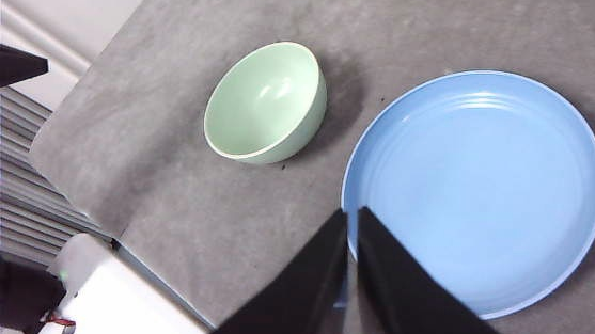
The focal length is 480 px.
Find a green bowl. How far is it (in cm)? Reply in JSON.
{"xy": [264, 112], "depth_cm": 54.1}
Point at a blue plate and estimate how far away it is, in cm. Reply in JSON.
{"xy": [481, 169], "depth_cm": 38.3}
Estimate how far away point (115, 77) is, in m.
0.730
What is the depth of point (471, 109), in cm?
41.3
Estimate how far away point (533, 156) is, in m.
0.370
